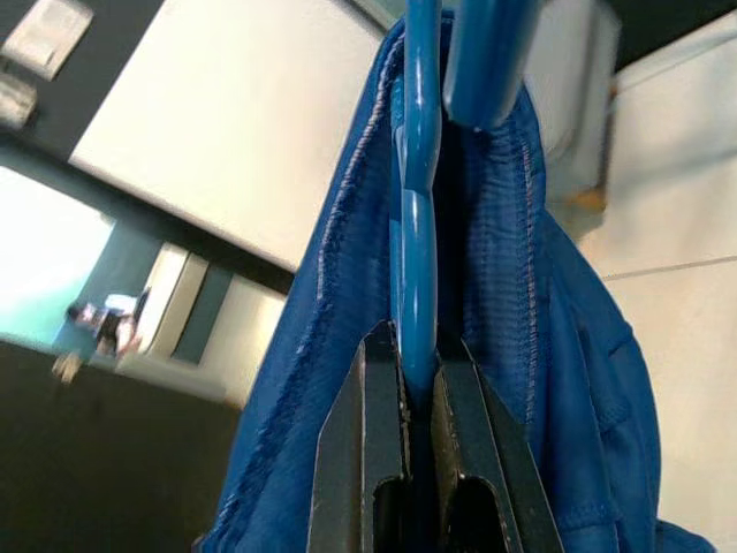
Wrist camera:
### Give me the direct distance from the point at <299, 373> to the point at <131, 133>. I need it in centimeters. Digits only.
99.4

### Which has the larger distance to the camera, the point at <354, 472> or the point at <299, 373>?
point at <299, 373>

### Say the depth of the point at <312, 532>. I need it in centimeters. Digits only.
6.5

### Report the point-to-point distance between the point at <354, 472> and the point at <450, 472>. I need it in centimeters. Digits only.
1.4

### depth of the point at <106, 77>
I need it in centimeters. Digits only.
92.9

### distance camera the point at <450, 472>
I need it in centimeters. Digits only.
6.9

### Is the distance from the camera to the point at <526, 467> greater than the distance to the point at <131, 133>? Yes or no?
no

